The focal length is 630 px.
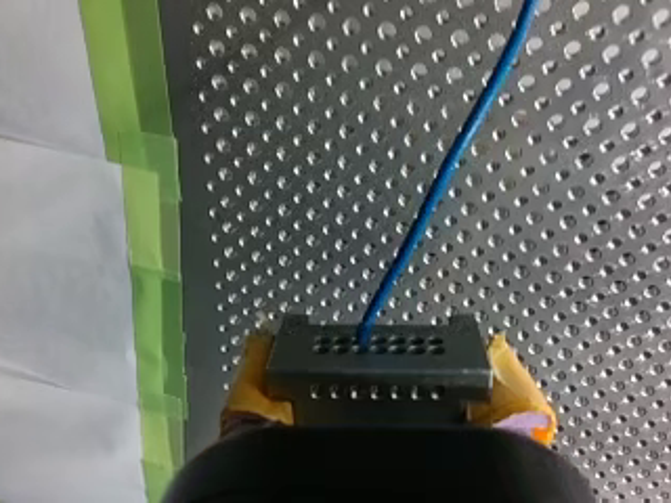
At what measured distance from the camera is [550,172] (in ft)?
1.207

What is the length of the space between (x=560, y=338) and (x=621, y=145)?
139mm

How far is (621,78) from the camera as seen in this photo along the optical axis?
0.335 m

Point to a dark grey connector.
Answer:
[378,363]

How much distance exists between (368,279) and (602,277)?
0.503 feet

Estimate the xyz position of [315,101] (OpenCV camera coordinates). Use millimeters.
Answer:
(-12, -90, 381)

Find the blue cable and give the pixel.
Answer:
(445, 183)

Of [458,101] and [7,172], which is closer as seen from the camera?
[458,101]

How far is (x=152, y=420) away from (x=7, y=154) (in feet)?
0.820

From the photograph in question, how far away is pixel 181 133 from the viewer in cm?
41.4

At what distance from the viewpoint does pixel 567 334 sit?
0.421 metres

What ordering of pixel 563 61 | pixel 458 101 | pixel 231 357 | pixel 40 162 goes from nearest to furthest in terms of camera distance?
pixel 563 61
pixel 458 101
pixel 40 162
pixel 231 357

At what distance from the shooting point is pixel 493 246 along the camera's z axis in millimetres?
401

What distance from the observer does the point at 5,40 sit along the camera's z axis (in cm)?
41.3

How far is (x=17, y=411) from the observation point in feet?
2.031

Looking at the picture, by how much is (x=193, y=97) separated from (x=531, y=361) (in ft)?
0.941

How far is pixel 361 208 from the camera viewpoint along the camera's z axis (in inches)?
16.22

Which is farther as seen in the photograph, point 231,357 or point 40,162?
point 231,357

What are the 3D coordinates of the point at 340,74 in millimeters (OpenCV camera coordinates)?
(3, -103, 369)
